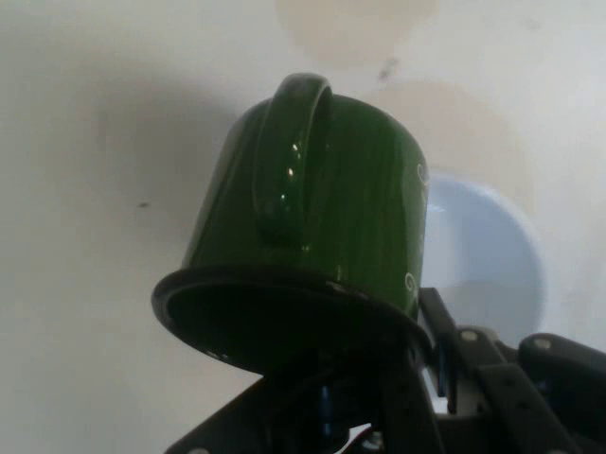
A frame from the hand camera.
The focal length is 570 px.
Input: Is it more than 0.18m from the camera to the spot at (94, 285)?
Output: yep
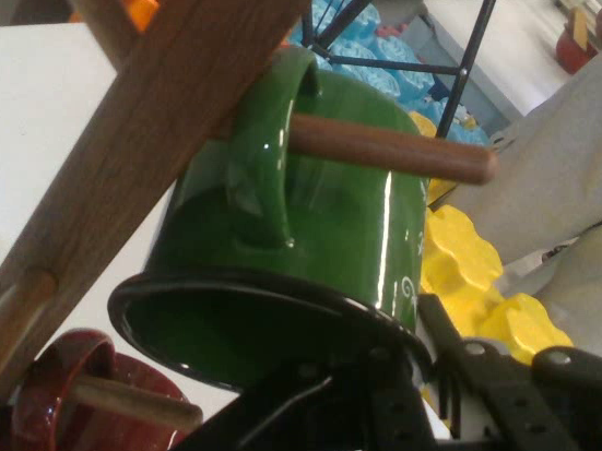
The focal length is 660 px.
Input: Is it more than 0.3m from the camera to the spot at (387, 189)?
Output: nope
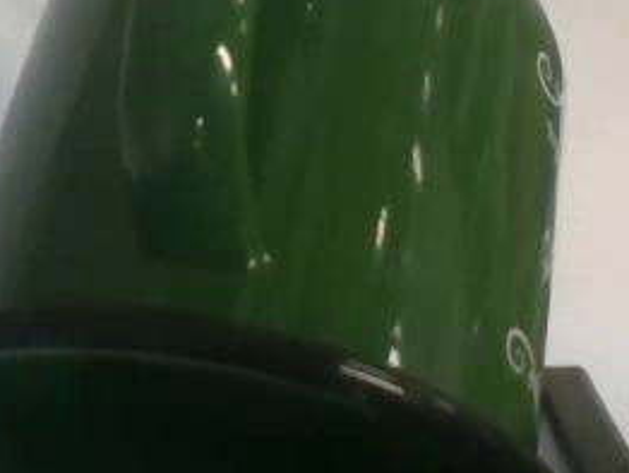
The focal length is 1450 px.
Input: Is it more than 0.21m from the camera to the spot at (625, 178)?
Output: yep
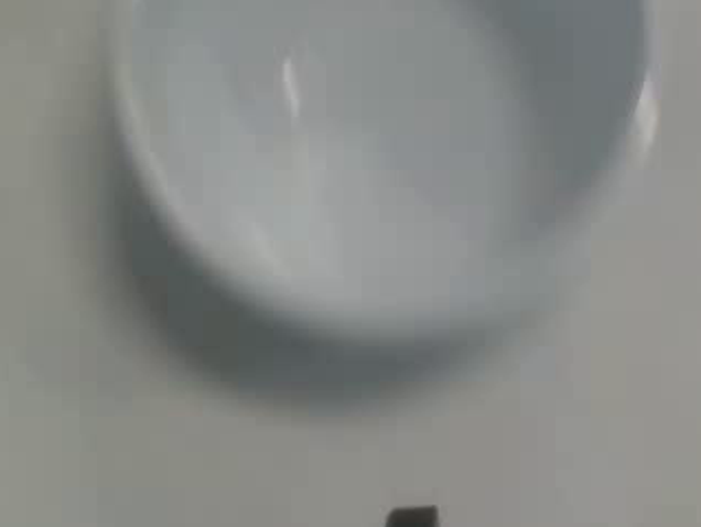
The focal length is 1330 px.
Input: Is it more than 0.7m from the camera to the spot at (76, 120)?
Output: nope
